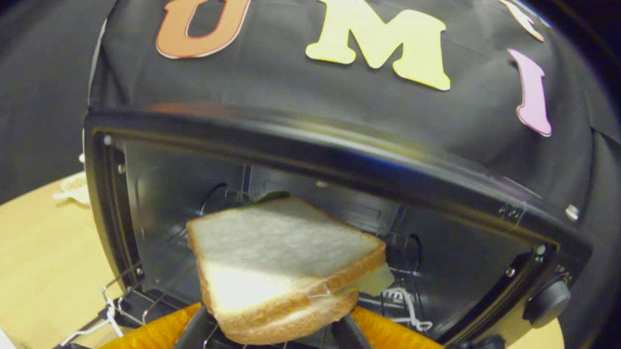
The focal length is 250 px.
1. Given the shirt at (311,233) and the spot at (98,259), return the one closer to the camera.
shirt not found
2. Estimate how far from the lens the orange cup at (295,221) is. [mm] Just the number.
can't see any orange cup
